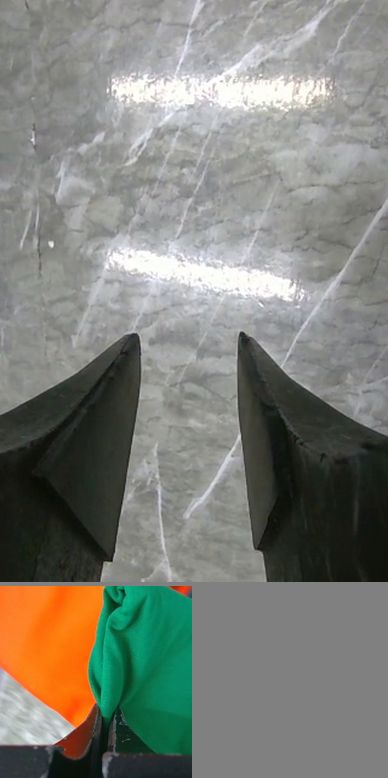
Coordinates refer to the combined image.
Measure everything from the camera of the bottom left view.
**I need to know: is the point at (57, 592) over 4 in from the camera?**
Yes.

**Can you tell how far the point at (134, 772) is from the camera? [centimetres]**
I'd say 3.1 cm.

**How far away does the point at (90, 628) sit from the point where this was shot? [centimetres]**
Approximately 19.5 cm.

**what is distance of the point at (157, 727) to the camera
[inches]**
5.9 in from the camera.

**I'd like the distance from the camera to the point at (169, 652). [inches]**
Roughly 5.7 in.

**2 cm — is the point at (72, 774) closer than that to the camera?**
No.

